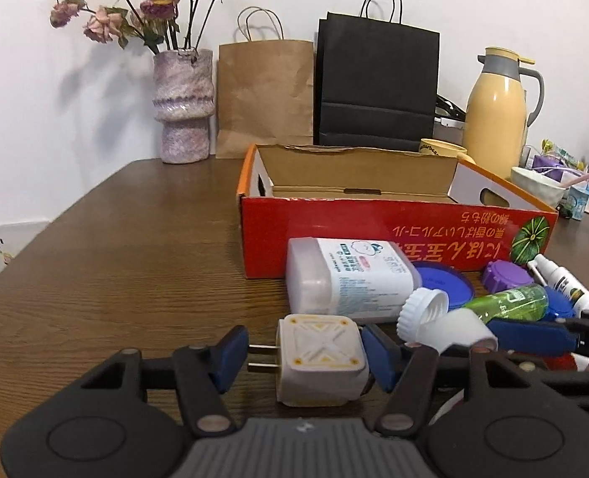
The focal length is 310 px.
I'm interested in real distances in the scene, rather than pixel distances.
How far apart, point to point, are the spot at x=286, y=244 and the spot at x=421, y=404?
The spot at x=421, y=404 lies at a distance from the spot at x=286, y=244 of about 0.183 m.
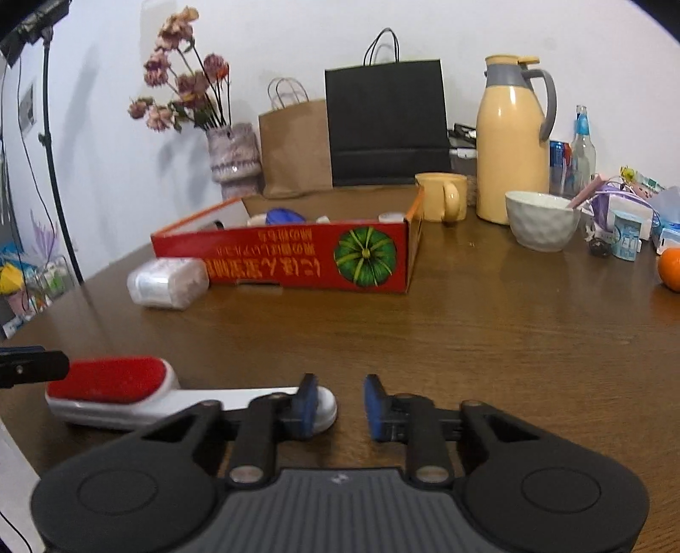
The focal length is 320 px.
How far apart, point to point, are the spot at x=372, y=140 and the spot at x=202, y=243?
The spot at x=202, y=243 lies at a distance from the spot at x=372, y=140 of about 0.439 m.
